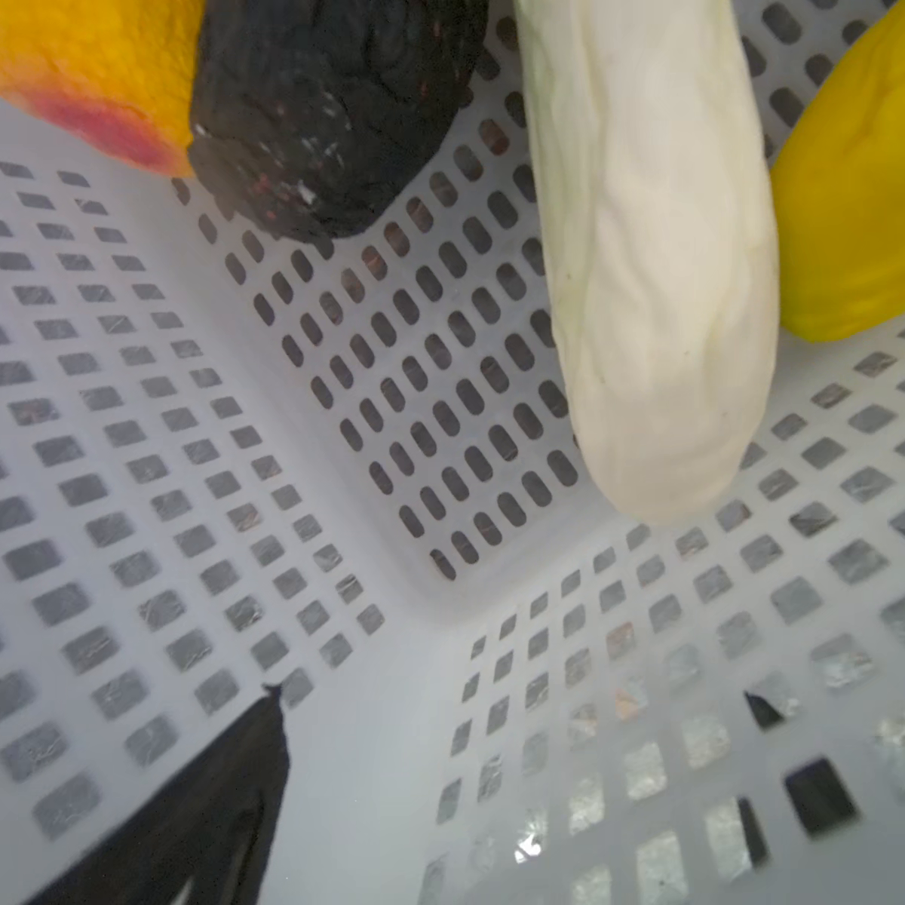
If arms enter from the left and right edges of the photo and the nearer arm always does the grasp, should the right arm take the white perforated basket at column 171, row 460?
[a] no
[b] yes
a
Should a person facing the camera turn left to look at the food at column 659, row 234?
[a] yes
[b] no
a
